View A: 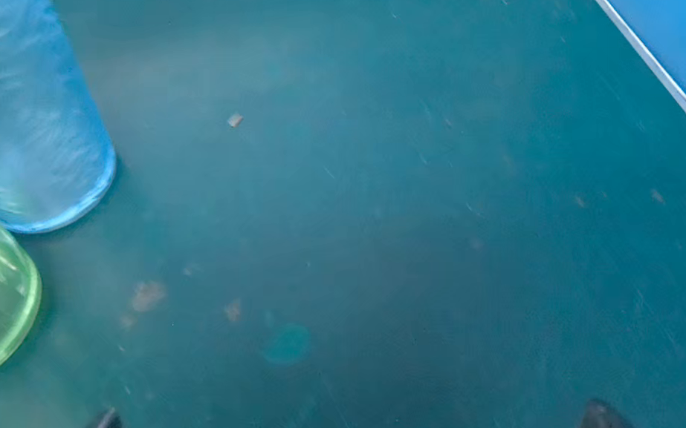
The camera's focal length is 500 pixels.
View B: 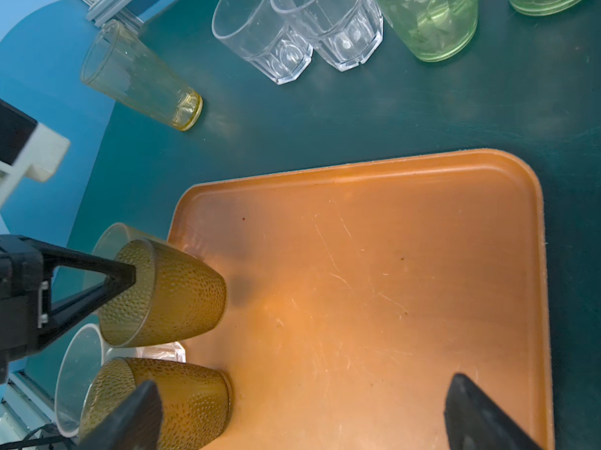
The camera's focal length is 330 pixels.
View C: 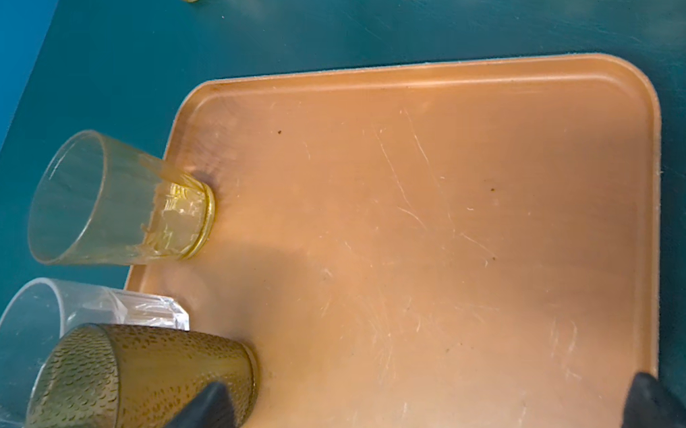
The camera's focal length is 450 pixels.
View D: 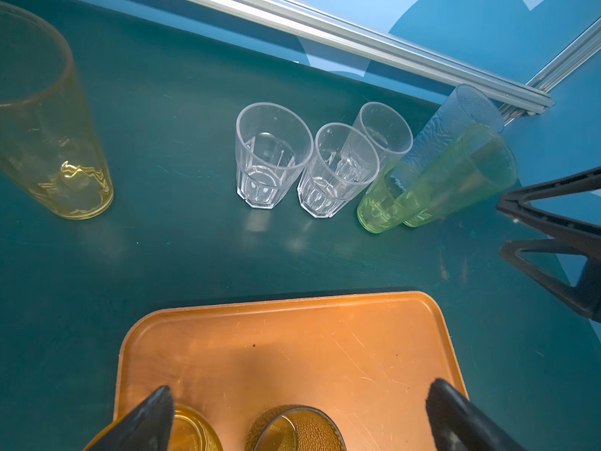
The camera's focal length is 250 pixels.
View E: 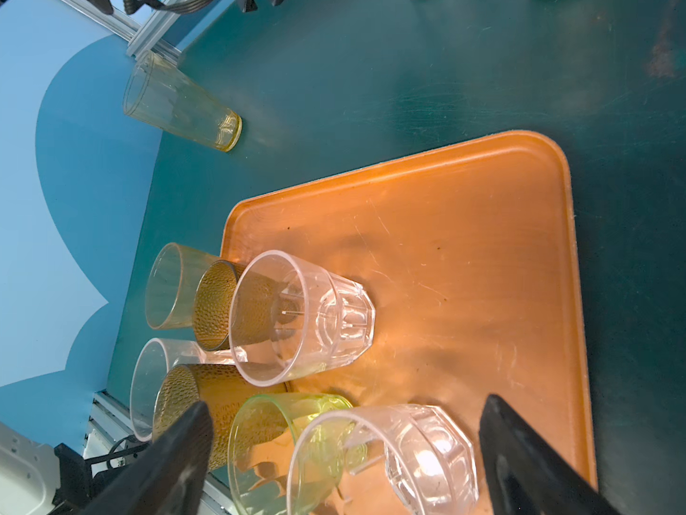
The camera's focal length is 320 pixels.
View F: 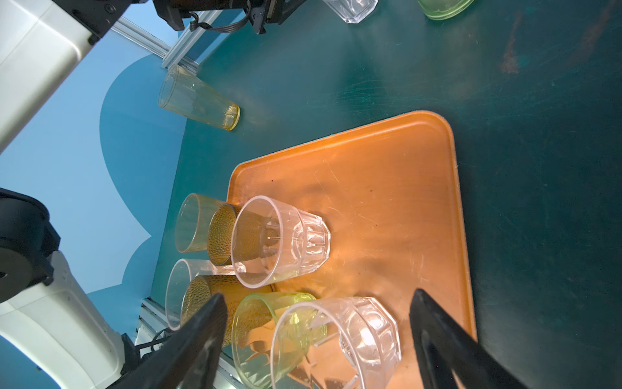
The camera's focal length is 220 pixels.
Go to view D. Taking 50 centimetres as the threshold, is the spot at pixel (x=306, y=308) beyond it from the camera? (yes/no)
No
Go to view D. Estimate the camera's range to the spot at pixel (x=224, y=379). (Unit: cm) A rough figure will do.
23 centimetres.
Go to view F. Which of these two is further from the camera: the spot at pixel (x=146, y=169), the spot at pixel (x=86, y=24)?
The spot at pixel (x=146, y=169), by depth.
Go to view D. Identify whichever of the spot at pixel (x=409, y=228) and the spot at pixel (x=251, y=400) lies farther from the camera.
The spot at pixel (x=409, y=228).
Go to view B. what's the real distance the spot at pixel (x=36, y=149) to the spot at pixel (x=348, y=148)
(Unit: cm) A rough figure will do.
About 24 centimetres, straight-line.
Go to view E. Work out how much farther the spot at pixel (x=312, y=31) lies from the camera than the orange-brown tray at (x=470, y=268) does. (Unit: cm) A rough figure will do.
Around 18 centimetres, I think.
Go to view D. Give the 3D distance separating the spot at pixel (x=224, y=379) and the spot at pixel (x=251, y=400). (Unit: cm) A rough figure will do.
I'd say 3 centimetres.
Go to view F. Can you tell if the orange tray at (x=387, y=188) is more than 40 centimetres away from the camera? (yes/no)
No
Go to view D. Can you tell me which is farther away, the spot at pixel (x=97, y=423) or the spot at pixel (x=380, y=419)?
The spot at pixel (x=380, y=419) is the more distant one.
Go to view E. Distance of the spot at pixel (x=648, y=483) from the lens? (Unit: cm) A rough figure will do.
The camera is 16 centimetres from the spot at pixel (x=648, y=483).
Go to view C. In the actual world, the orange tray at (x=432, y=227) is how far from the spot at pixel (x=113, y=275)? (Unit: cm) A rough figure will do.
About 31 centimetres, straight-line.
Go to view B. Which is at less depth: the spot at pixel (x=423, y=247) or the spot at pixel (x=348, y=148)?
It looks like the spot at pixel (x=423, y=247) is nearer.
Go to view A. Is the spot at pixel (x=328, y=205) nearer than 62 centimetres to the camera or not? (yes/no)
Yes
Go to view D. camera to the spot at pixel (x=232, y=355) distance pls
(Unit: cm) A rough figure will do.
Close to 24 centimetres.
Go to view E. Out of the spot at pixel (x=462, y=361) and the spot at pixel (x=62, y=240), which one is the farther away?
The spot at pixel (x=62, y=240) is further.
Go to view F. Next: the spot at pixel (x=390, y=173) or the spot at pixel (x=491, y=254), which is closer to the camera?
Looks like the spot at pixel (x=491, y=254).
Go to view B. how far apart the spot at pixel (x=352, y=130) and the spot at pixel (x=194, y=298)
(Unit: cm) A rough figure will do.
I'd say 20 centimetres.
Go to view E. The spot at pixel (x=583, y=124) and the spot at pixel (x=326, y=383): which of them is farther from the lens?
I think the spot at pixel (x=326, y=383).
